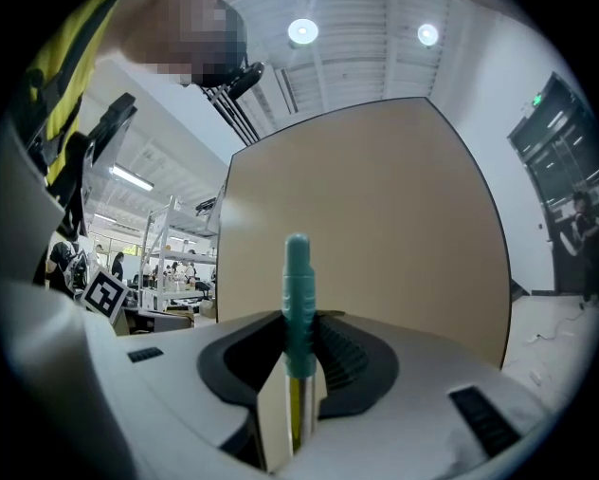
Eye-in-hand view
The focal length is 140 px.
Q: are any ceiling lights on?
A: Yes, several are lit.
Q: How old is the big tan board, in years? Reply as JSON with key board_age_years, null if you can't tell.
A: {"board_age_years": null}
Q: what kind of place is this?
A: It's a large indoor workspace with white walls, a high ceiling and metal shelving.
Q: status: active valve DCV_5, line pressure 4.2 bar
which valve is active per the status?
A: DCV_5
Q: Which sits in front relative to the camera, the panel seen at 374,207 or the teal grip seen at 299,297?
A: the teal grip
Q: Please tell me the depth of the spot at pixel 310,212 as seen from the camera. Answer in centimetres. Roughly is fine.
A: 38 centimeters
